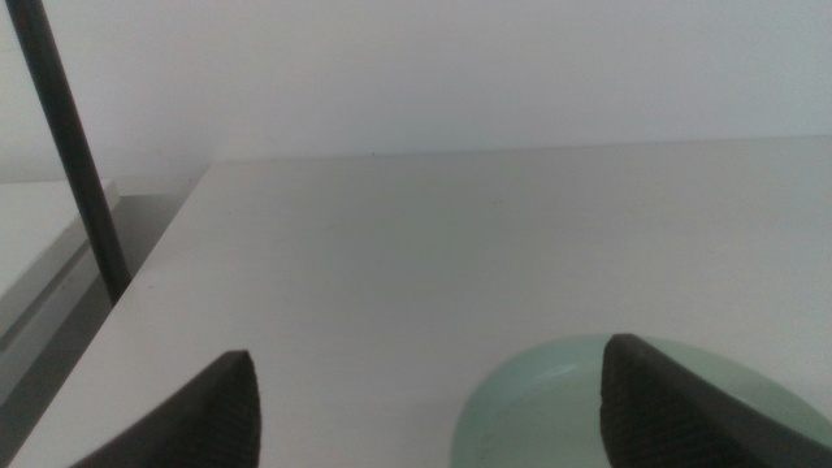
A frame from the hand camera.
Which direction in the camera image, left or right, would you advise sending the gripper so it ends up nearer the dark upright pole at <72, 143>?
left
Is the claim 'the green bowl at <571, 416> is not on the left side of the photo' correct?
yes
